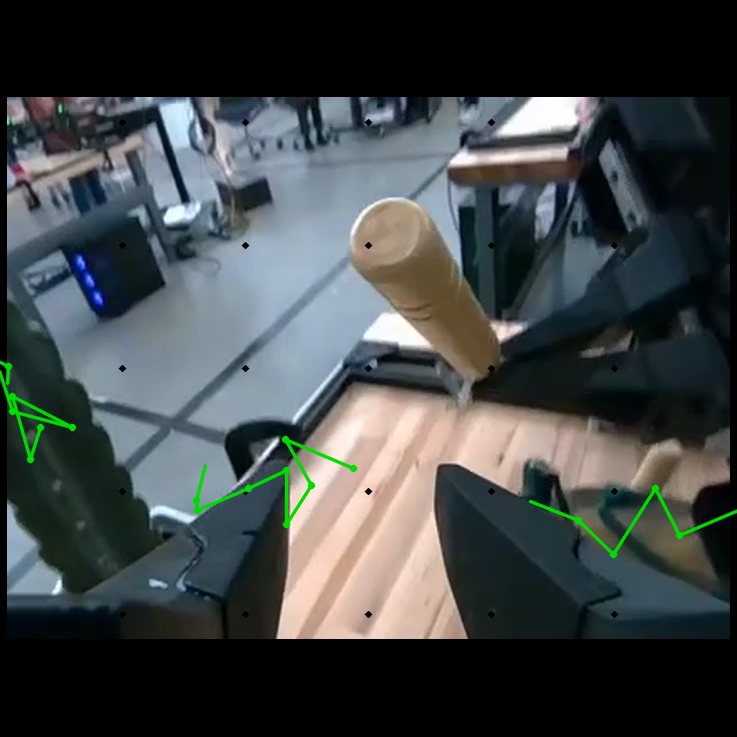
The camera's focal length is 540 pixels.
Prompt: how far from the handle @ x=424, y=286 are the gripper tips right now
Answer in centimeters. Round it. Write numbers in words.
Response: Five centimetres.

